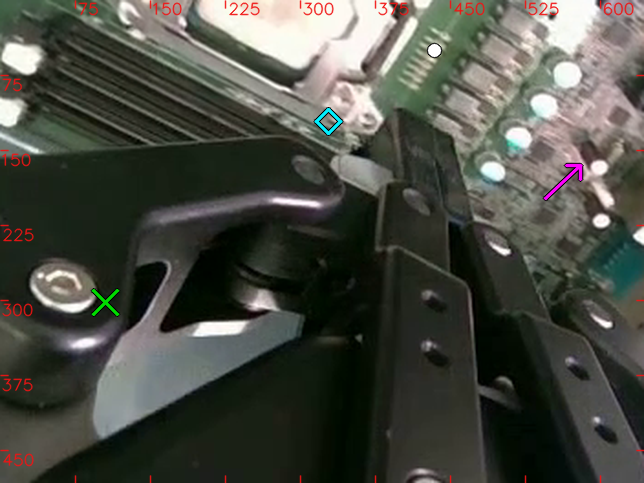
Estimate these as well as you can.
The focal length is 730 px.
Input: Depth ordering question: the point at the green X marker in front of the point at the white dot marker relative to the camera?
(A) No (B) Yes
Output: (B) Yes
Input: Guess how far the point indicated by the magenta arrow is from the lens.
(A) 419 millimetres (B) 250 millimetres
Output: (B) 250 millimetres
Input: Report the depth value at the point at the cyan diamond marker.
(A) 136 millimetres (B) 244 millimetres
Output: (B) 244 millimetres
